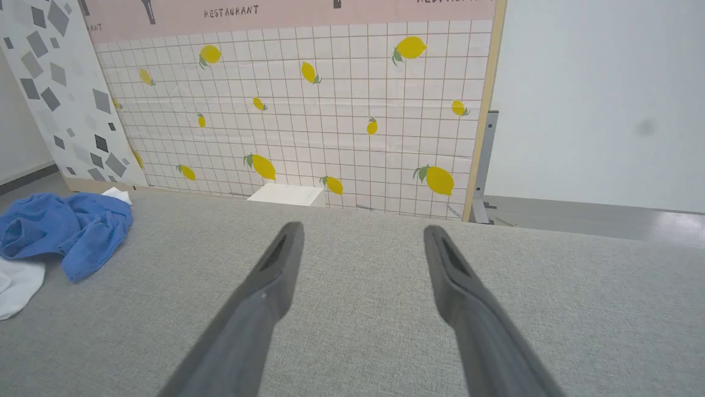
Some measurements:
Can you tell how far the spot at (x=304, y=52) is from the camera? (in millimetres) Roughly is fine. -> Roughly 826 millimetres from the viewpoint.
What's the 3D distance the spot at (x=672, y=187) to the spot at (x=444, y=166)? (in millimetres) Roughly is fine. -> Estimated: 729 millimetres.
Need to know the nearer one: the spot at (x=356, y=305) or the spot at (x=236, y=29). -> That's the spot at (x=356, y=305).
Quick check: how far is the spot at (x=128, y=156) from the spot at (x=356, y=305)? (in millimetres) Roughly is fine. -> I'd say 1316 millimetres.
